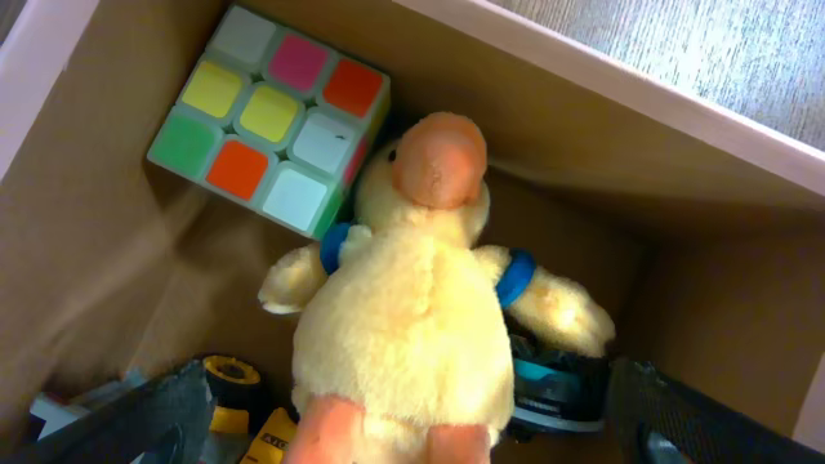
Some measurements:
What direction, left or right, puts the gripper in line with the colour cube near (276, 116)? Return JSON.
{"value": "left"}
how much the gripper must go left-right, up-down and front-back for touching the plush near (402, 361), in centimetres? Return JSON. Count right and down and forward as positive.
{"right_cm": -0.2, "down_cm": -0.1, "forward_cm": 0.5}
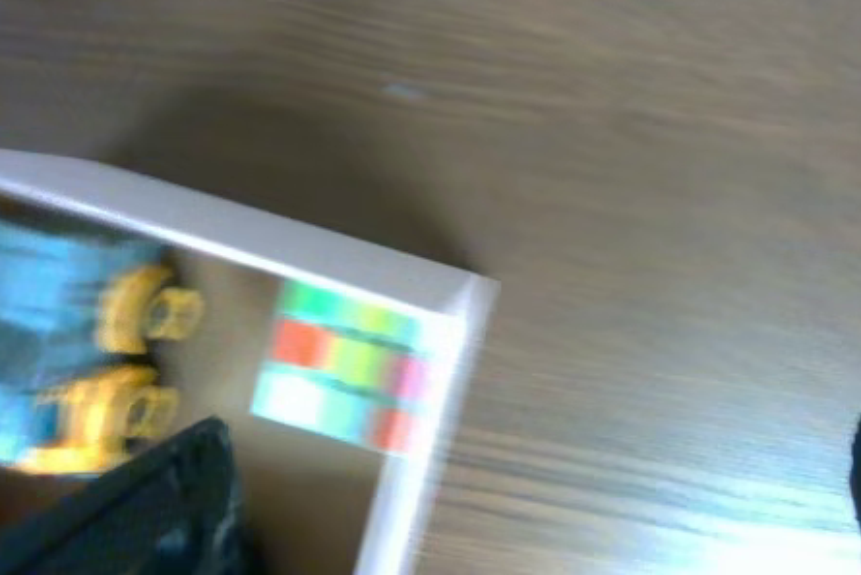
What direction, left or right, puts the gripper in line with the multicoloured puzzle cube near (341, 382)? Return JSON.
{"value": "left"}
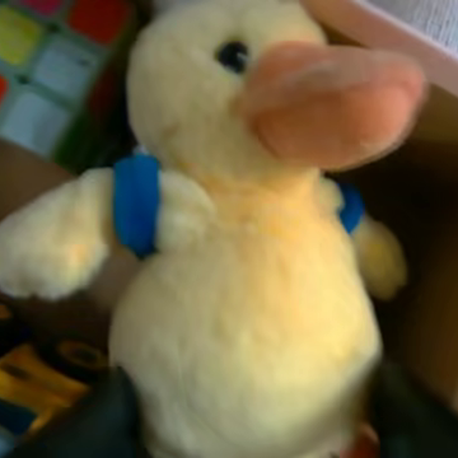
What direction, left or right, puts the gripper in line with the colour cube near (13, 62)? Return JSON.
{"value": "left"}
